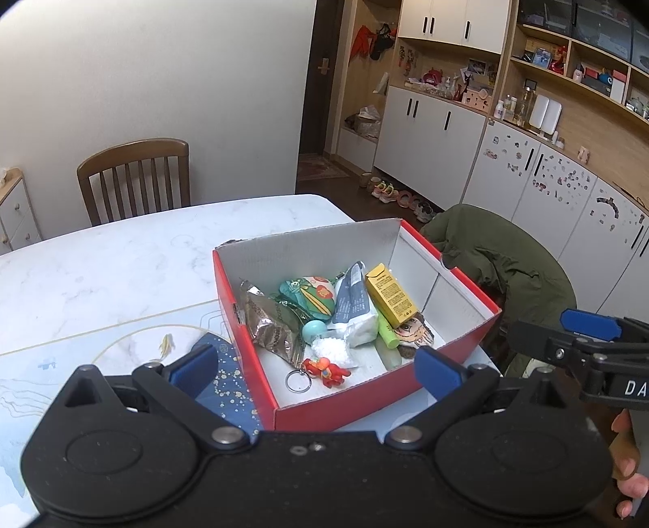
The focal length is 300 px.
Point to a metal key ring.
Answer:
[298, 381]

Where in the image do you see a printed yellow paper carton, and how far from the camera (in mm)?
[392,295], 365 mm

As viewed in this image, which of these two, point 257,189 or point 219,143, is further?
point 257,189

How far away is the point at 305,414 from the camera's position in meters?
0.226

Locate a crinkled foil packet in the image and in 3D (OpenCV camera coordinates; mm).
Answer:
[270,325], at (-54, 54, 334)

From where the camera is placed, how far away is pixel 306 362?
0.336 meters

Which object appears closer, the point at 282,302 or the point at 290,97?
the point at 282,302

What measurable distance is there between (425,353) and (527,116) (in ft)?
7.400

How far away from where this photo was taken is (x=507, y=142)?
4.873ft

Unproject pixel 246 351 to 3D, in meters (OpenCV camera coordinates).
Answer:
(-0.064, 0.066, 0.258)

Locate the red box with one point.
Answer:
(365, 400)

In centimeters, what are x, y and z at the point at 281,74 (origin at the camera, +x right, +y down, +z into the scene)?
(-16.2, -87.5, 109.0)

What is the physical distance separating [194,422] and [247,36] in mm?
1336

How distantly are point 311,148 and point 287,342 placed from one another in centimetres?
313.3

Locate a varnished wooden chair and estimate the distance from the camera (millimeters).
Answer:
(136, 179), 997 millimeters

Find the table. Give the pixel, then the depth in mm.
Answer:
(102,268), 434 mm

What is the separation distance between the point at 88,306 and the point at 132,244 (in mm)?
165

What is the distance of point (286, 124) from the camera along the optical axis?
126.5cm

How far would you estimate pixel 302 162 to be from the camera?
295.2 cm

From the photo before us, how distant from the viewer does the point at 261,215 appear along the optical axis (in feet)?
2.020

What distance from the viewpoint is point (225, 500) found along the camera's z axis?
0.134ft

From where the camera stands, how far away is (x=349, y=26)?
221.2cm

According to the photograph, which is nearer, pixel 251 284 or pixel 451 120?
pixel 251 284
